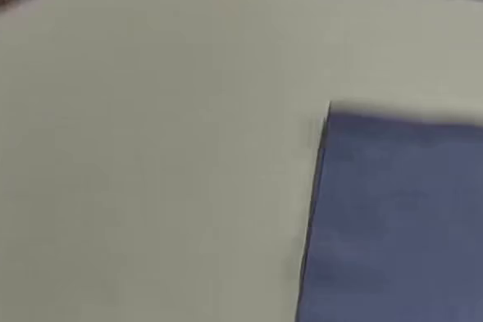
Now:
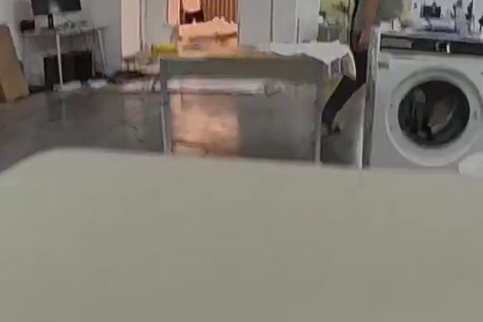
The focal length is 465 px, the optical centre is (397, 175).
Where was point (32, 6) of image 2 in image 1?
out of view
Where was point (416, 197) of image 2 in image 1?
[432, 8]
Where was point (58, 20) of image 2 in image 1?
out of view
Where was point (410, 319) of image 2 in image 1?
[393, 100]
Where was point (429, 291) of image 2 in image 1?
[422, 79]
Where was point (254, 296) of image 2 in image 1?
[227, 75]
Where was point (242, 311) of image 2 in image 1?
[209, 87]
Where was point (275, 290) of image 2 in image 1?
[252, 71]
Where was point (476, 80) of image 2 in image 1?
out of view
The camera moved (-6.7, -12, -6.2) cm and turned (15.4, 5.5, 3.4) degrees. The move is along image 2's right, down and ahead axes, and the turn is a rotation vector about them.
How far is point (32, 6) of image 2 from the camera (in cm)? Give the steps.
In image 1: out of view, so can't triangulate
Depth ≈ 409.0 cm
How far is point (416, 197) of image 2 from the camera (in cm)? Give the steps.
In image 1: (432, 8)
Lens distortion: too large to triangulate
Depth ≈ 90.8 cm
